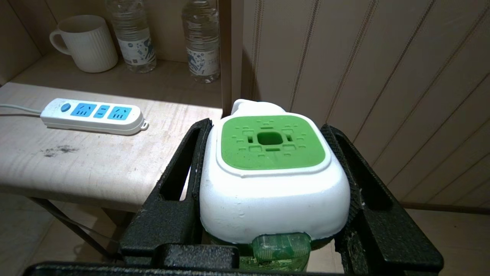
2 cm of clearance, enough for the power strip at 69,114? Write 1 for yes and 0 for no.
0
